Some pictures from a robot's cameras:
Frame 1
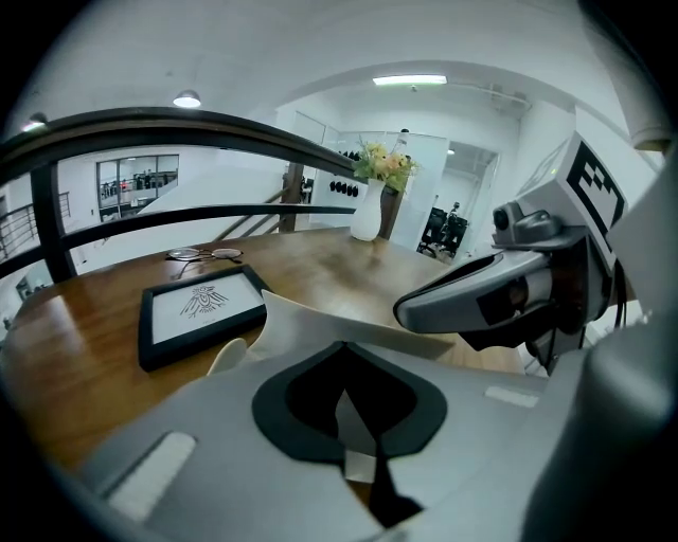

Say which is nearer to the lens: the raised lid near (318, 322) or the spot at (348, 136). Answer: the raised lid near (318, 322)
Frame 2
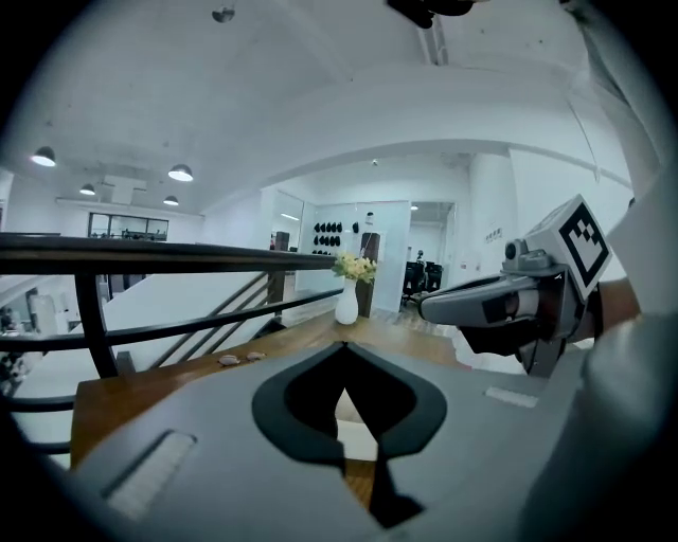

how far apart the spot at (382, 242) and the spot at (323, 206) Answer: 73.6 inches
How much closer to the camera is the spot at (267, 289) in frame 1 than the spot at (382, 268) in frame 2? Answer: 122.8 inches
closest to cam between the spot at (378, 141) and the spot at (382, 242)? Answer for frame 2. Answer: the spot at (378, 141)
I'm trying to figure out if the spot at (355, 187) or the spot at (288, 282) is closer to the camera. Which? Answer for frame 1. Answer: the spot at (288, 282)
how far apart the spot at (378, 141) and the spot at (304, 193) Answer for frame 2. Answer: 105.1 inches
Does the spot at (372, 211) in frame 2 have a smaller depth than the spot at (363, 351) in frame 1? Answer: no
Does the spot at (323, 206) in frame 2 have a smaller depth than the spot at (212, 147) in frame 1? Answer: no
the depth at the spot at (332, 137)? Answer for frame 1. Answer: 120.6 inches
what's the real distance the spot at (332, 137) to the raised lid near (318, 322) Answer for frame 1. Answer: 167.1 inches
